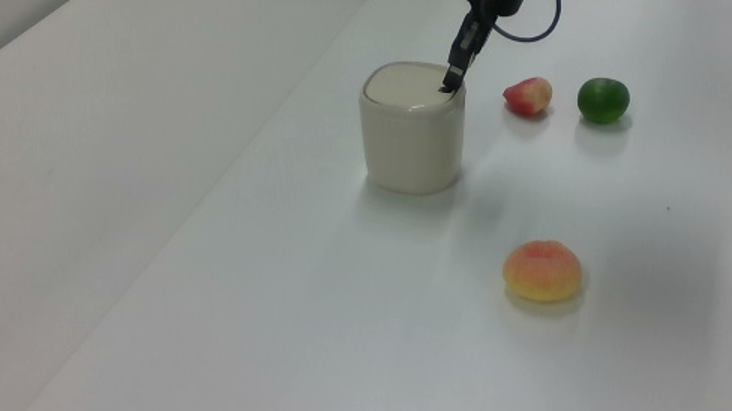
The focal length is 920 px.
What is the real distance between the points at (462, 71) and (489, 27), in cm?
7.8
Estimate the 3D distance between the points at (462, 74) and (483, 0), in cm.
12.2
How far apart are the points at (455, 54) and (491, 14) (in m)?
0.066
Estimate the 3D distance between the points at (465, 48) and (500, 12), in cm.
5.7
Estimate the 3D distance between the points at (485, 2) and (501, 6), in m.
0.020
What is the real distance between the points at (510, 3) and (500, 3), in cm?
1.3
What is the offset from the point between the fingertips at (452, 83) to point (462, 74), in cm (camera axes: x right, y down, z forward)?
1.1, -0.9, -2.1
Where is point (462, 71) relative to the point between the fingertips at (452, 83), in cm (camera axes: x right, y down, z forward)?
1.1, -1.2, -2.4
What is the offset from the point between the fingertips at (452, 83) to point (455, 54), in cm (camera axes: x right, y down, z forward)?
-0.5, -2.5, -7.9
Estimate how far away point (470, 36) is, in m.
1.086
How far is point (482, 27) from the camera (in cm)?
108.5
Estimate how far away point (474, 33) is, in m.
1.087
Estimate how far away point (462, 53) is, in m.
1.094
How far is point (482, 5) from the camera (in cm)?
107.1
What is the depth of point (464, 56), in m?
1.103
